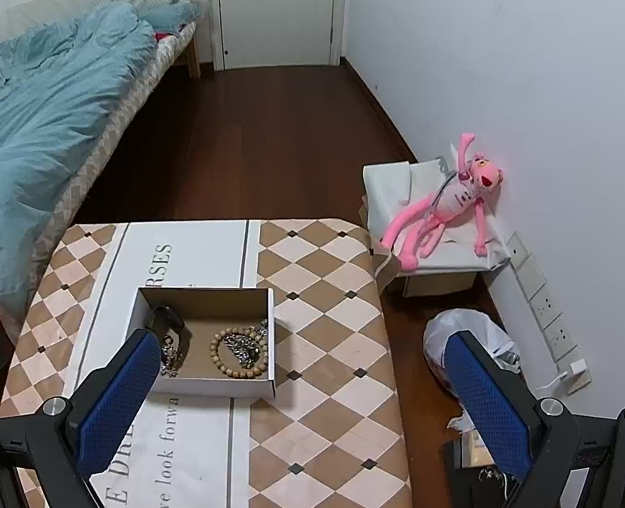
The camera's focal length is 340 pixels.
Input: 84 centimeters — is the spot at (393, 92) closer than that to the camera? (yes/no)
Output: no
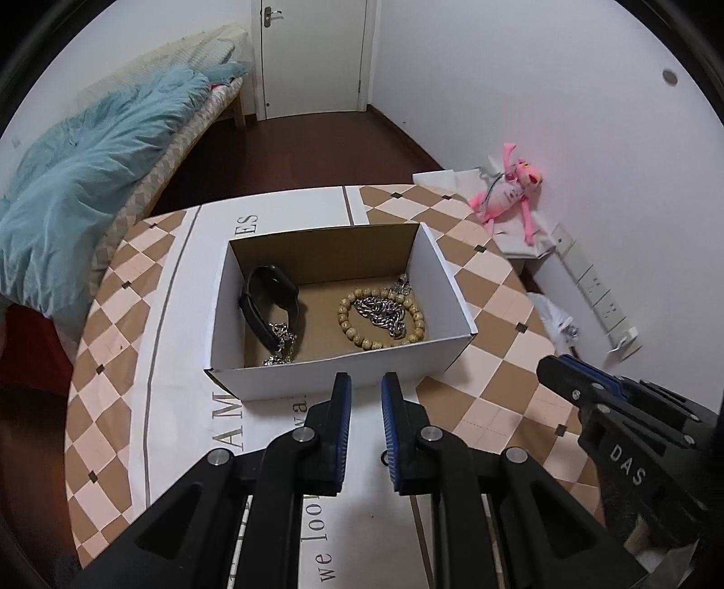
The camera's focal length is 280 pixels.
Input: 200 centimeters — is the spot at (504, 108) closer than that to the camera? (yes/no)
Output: yes
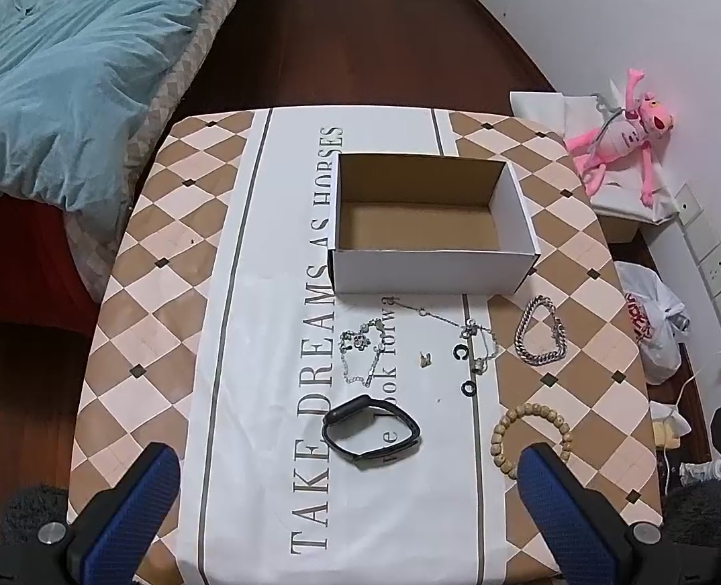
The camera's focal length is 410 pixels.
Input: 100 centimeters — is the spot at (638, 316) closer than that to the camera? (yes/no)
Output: yes
